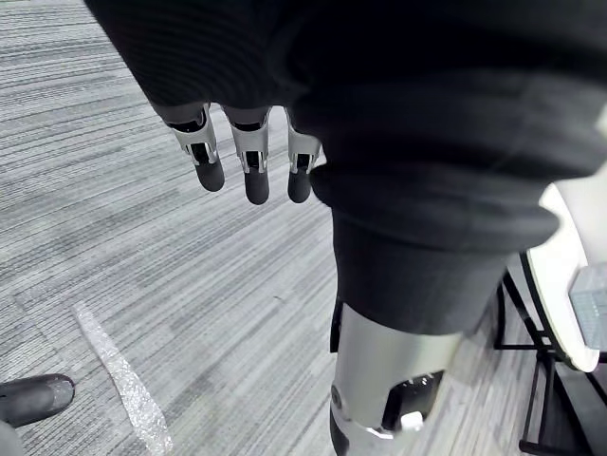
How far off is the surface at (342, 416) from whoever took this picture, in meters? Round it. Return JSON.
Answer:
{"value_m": 0.09}
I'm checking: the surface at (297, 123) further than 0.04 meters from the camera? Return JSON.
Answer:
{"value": true}
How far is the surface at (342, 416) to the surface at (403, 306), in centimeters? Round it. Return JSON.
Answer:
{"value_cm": 4}
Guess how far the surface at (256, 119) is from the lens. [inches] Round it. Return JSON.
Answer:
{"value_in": 5}
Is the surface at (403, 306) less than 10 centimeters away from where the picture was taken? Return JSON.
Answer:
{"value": true}
